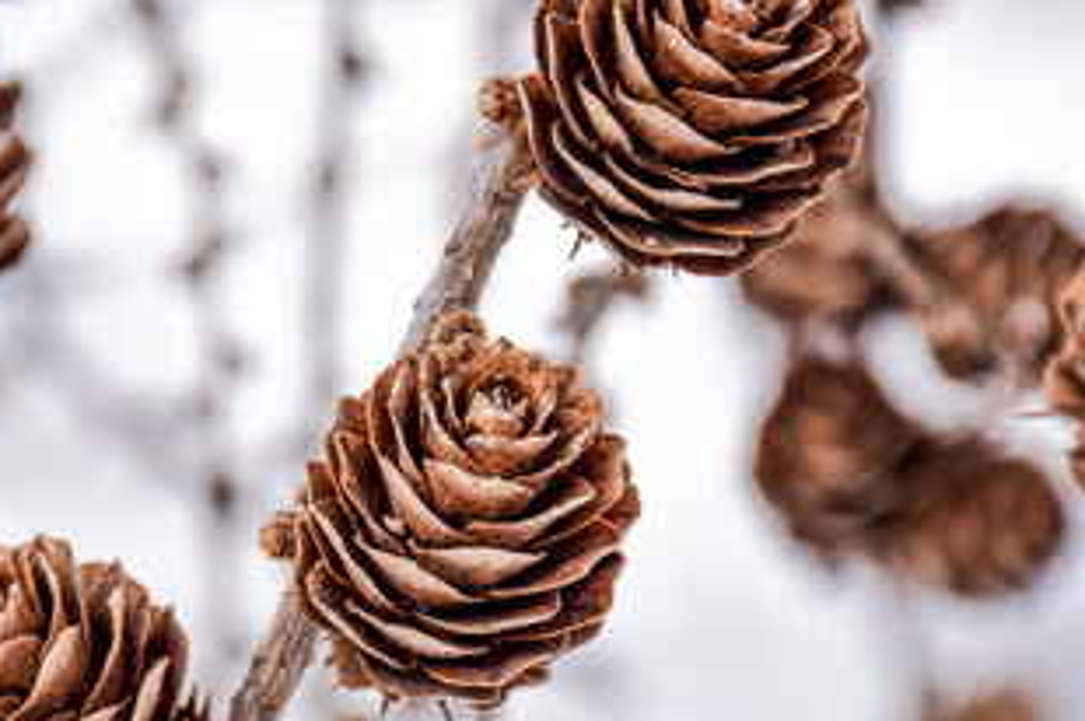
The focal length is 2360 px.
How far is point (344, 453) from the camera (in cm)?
16.4
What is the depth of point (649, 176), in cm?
16.5
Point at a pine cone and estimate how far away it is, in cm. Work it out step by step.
Position in the image: (463, 523)
Edge pixels: (393, 698), (526, 351)
Size in pixels = √((526 - 393)² + (698 - 351)²) = 372 px
Actual size ≈ 2.6 cm
Distance = focal length × actual size / size in pixels = 2360 × 2.6 / 372 = 16.5 cm
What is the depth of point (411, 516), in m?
0.163
